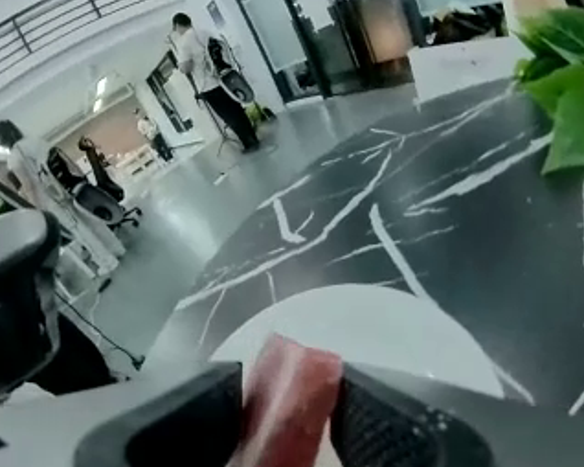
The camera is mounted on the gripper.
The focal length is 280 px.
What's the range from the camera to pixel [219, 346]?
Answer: 18 cm.
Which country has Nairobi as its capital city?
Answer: Nairobi is the capital city of Kenya.
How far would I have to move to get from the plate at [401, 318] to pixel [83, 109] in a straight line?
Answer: 589 cm.
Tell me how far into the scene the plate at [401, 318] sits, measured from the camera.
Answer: 13 cm.
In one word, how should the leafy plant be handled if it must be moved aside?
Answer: Gently
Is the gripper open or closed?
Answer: The gripper is partly closed, with its fingers around an item.
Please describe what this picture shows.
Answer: The picture shows a tilted wrist-camera view of a gripper with a reddish-pink item between its dark fingers, above a white round object on a dark, white-veined surface, with green leaves to one side and people in an office-like room beyond.
